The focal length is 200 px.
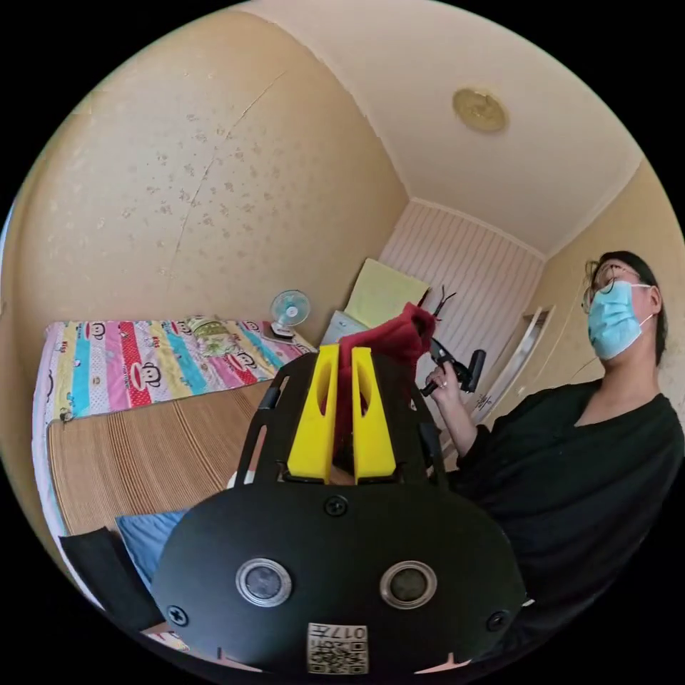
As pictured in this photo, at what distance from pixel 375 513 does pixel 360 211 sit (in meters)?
2.346

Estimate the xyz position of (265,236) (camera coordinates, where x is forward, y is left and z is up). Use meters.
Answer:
(1.240, 0.578, 0.813)

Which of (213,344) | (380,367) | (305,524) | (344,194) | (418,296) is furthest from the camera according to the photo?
(418,296)

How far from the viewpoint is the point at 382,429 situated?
74 mm

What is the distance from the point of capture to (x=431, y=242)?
232.8cm

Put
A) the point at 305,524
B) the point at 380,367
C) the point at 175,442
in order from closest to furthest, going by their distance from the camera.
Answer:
the point at 305,524, the point at 380,367, the point at 175,442

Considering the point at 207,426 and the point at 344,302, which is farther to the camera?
the point at 344,302

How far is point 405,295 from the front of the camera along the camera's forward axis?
224.5 centimetres

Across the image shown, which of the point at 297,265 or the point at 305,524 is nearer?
the point at 305,524

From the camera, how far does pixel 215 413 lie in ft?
2.336

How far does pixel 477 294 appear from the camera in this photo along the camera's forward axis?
85.44 inches

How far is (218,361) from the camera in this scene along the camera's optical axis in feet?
3.296

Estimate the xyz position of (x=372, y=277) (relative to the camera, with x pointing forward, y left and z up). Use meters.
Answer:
(2.405, -0.331, 0.900)

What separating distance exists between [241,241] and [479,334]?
268.5cm

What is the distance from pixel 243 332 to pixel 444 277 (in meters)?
2.372

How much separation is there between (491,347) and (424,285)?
1.191m

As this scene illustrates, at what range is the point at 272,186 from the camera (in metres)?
1.025

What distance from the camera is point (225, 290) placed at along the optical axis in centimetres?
124.0

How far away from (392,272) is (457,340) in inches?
46.71

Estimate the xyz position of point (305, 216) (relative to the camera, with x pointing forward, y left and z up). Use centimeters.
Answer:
(139.2, 32.2, 107.3)

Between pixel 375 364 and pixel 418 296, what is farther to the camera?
pixel 418 296

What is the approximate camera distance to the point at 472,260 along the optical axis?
7.008 feet

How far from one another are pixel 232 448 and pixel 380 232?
269.2cm
